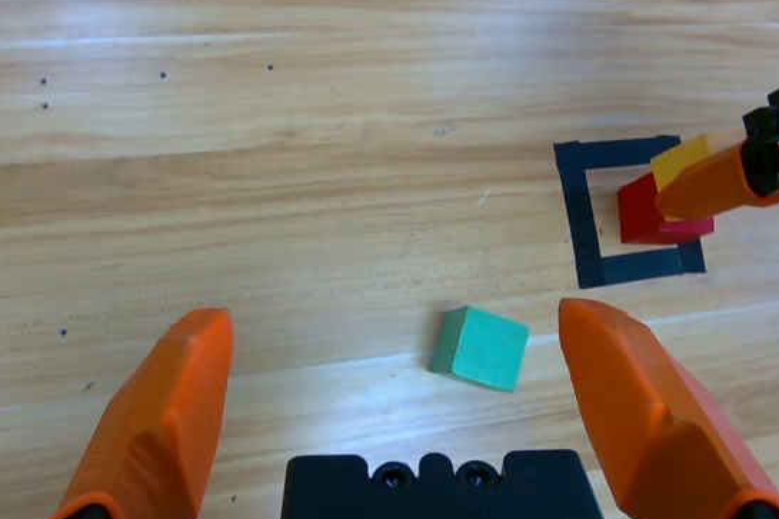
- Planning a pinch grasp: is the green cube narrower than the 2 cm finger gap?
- no
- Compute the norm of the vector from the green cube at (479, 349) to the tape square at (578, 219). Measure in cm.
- Straight line: 13.5 cm.
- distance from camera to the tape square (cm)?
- It's roughly 38.7 cm from the lens.
